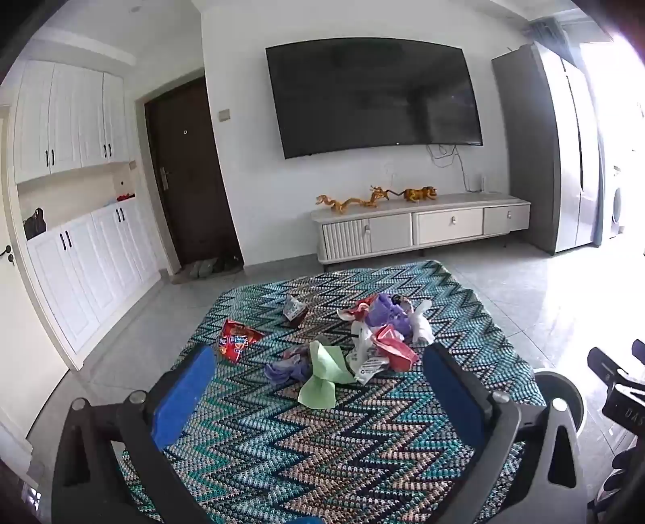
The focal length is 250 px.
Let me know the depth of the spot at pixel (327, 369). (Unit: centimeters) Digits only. 29.1
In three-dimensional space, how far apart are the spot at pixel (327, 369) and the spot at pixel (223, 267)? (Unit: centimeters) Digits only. 200.2
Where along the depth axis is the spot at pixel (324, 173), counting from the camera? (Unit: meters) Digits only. 1.618
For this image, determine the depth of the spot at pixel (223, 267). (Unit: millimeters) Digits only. 2091
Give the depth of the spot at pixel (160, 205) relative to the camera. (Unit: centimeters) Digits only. 218.1
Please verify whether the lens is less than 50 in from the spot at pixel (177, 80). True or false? false
